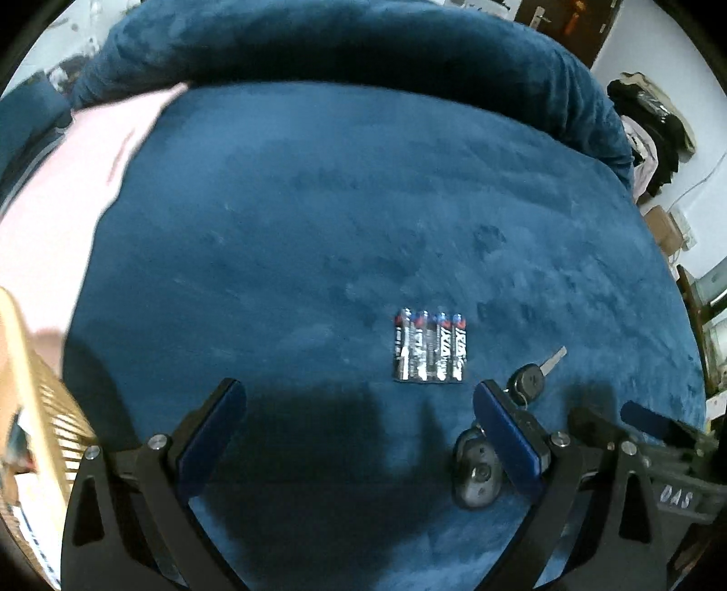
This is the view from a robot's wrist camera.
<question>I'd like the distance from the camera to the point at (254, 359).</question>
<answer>About 163 millimeters.</answer>
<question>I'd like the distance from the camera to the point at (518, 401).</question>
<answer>About 173 millimeters.</answer>
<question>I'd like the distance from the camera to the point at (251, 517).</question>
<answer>About 118 millimeters.</answer>
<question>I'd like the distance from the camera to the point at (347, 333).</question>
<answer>About 181 millimeters.</answer>
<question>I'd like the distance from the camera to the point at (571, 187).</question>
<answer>About 342 millimeters.</answer>
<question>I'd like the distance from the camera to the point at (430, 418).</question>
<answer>About 163 millimeters.</answer>
